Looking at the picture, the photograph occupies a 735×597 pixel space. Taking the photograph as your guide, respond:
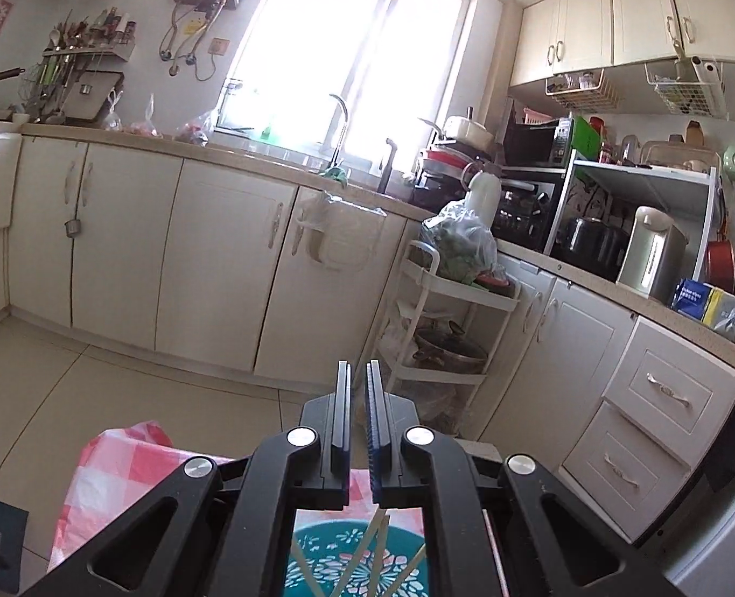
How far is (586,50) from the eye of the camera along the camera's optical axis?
0.892 meters

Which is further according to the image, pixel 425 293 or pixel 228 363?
pixel 228 363

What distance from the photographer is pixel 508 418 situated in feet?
3.121

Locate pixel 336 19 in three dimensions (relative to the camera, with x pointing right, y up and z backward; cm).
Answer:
(-13.9, 143.2, -125.0)

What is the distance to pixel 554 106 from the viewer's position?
1299 millimetres

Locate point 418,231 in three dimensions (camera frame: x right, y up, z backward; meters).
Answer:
(0.172, 0.224, -1.096)

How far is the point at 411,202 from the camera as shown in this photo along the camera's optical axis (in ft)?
5.042

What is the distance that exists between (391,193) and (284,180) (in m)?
0.764

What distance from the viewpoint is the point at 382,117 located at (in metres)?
1.496

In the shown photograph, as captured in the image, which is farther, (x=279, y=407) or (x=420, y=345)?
(x=279, y=407)

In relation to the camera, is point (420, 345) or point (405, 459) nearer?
point (405, 459)

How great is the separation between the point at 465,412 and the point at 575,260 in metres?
0.677

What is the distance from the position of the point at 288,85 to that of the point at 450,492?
1.687 metres

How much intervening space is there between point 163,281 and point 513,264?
1167mm

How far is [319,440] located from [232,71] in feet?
5.426

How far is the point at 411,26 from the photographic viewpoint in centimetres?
135.8

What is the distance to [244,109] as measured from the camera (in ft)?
4.243

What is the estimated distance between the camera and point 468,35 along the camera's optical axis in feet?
4.460

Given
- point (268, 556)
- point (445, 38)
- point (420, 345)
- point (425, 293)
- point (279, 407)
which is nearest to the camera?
point (268, 556)

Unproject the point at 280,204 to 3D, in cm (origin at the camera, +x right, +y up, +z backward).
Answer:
(-25.8, 27.9, -94.0)

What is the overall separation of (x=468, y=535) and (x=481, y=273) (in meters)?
0.939

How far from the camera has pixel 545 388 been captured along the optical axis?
842 millimetres

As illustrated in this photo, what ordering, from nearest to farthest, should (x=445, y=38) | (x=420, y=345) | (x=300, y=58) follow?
(x=420, y=345) → (x=300, y=58) → (x=445, y=38)
